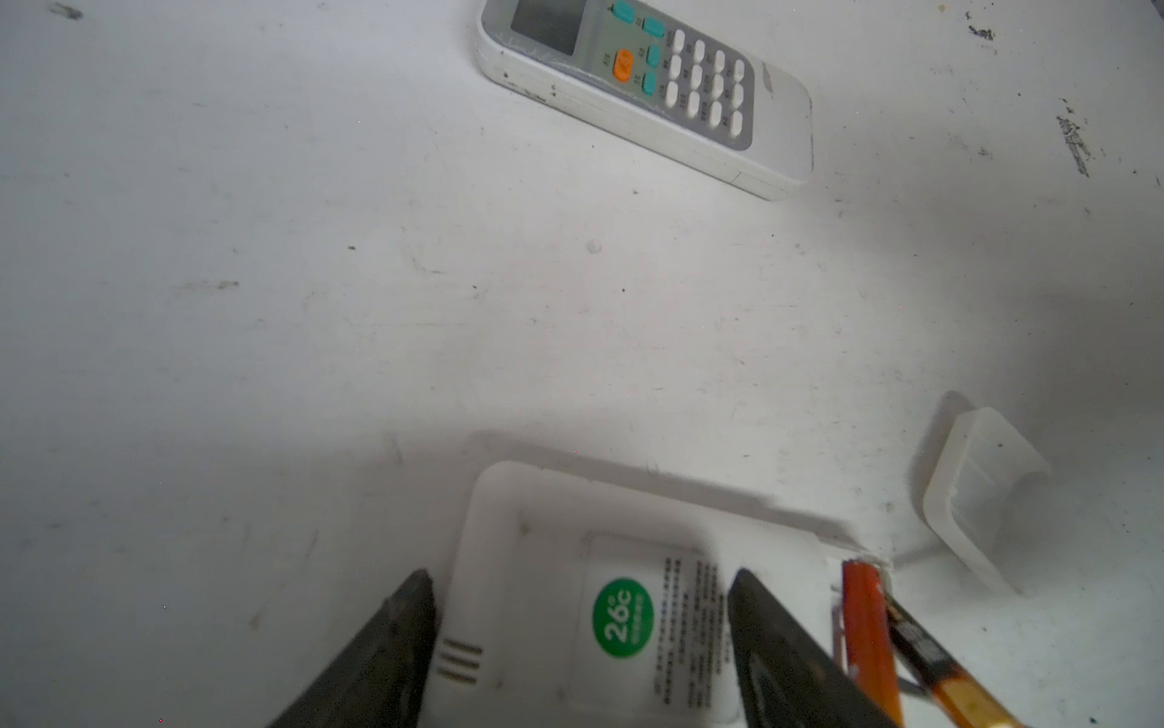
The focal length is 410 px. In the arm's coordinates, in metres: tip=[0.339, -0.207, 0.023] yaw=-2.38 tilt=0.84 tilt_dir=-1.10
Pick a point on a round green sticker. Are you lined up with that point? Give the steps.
Round green sticker: at (624, 610)
Spot straight below the gripper: (576, 591)
Gap right in the image ≈ 0.011 m
Gap up in the image ≈ -0.003 m
Image right, in the arm's axes = (cos(yaw), sin(yaw)) = (cos(-2.38), sin(-2.38)) = (-0.724, -0.690)
Image up, in the arm's axes = (-sin(yaw), cos(yaw)) = (0.690, -0.724)
Move = gap right × image right + gap up × image up = 0.011 × (-0.724, -0.690) + (-0.003) × (0.690, -0.724) = (-0.010, -0.005) m
Target = tip + move = (0.339, -0.207) + (-0.010, -0.005) = (0.329, -0.212) m
Distance to move = √((-0.010)² + (-0.005)²) = 0.011 m
Lined up (within 0.02 m)? 0.011 < 0.02, so yes
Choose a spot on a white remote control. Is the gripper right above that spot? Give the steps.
White remote control: at (608, 62)
Spot straight below the gripper: (576, 591)
Gap right in the image ≈ 0.012 m
Gap up in the image ≈ 0.156 m
Image right, in the arm's axes = (cos(yaw), sin(yaw)) = (cos(-2.38), sin(-2.38)) = (-0.724, -0.690)
Image up, in the arm's axes = (-sin(yaw), cos(yaw)) = (0.690, -0.724)
Move = gap right × image right + gap up × image up = 0.012 × (-0.724, -0.690) + 0.156 × (0.690, -0.724) = (0.099, -0.121) m
Target = tip + move = (0.339, -0.207) + (0.099, -0.121) = (0.438, -0.328) m
Distance to move = √(0.099² + (-0.121)²) = 0.156 m
Lined up (within 0.02 m)? 0.156 ≥ 0.02, so no
